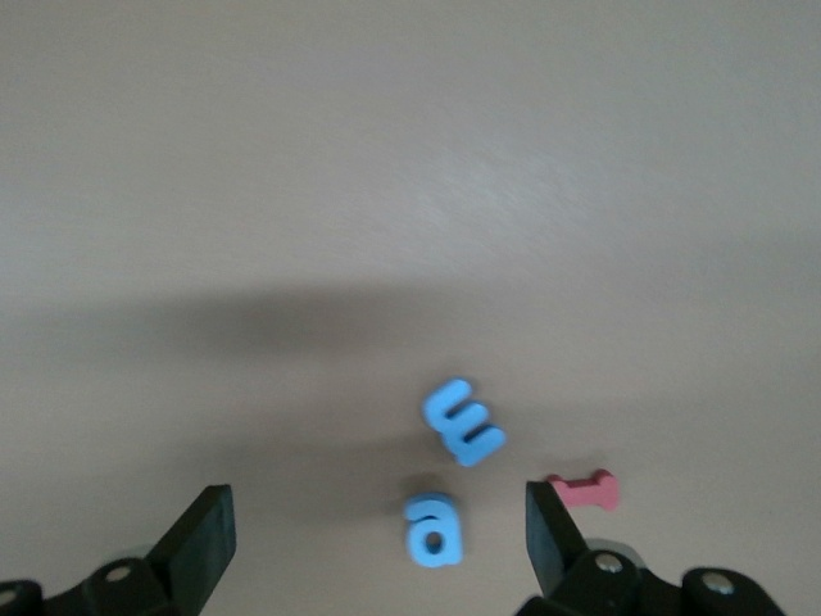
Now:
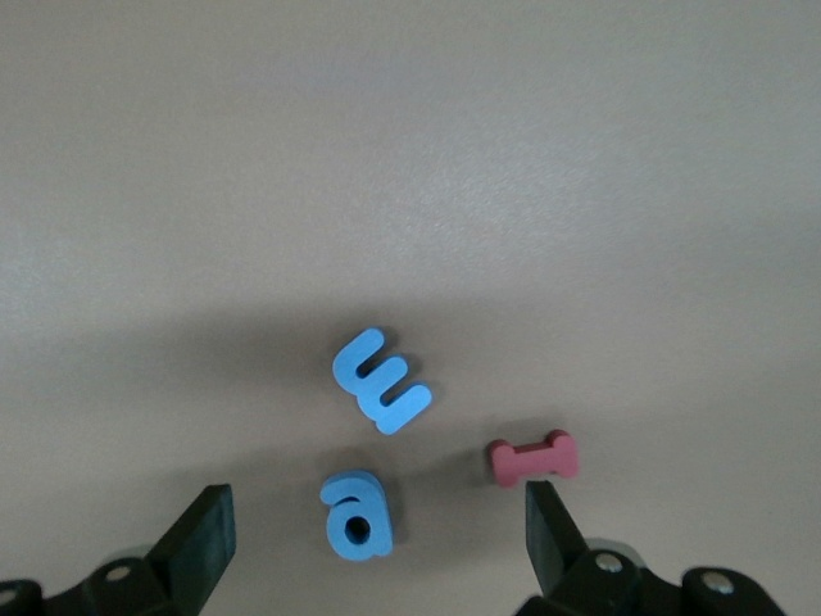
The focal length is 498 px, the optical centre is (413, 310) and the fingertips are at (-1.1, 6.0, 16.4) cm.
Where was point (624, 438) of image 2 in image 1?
[655, 478]
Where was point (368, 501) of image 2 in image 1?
[446, 519]
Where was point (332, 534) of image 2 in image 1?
[411, 544]
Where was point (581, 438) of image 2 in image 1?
[621, 476]
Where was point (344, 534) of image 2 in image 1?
[422, 545]
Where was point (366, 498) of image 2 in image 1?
[444, 517]
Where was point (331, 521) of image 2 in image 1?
[411, 533]
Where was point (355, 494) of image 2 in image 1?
[435, 514]
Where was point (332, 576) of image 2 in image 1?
[408, 578]
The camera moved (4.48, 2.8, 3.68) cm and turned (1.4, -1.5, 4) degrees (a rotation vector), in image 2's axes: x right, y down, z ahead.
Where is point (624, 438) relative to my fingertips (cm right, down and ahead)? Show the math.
In image 1: (655, 478)
Lens distortion: small
Corrected for the turn = (655, 478) rotated by (-1.4, 1.5, -4) degrees = (685, 476)
Disparity in x = 685 − 624 = 61 px
Pixels from centre = 685 − 413 = 272 px
Depth = (focal length × move right − pixels from centre × move ahead) / disparity = (498 × 4.48 − 272 × 3.68) / 61 = (2231.04 − 1000.96) / 61 = 1230.08 / 61 = 20.2 cm
Right of the camera = (x − centre x) × depth / focal length = (624 − 413) × 20.2 / 498 = 8.6 cm
Down from the camera = (y − centre y) × depth / focal length = (438 − 310) × 20.2 / 498 = 5.2 cm
From the fingertips = (right, down, depth) − fingertips = (8.6, 5.2, 20.2) − (-1.1, 6.0, 16.4) = (9.7, -0.8, 3.8) cm
Would the fingertips close on that exact spot? no
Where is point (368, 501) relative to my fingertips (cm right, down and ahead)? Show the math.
In image 1: (446, 519)
Lens distortion: small
Corrected for the turn = (446, 519) rotated by (-1.4, 1.5, -4) degrees = (475, 531)
Disparity in x = 475 − 368 = 107 px
Pixels from centre = 475 − 413 = 62 px
Depth = (focal length × move right − pixels from centre × move ahead) / disparity = (498 × 4.48 − 62 × 3.68) / 107 = (2231.04 − 228.16) / 107 = 2002.88 / 107 = 18.7 cm
Right of the camera = (x − centre x) × depth / focal length = (368 − 413) × 18.7 / 498 = -1.7 cm
Down from the camera = (y − centre y) × depth / focal length = (501 − 310) × 18.7 / 498 = 7.2 cm
From the fingertips = (right, down, depth) − fingertips = (-1.7, 7.2, 18.7) − (-1.1, 6.0, 16.4) = (-0.6, 1.2, 2.3) cm
Would the fingertips close on that exact spot? no
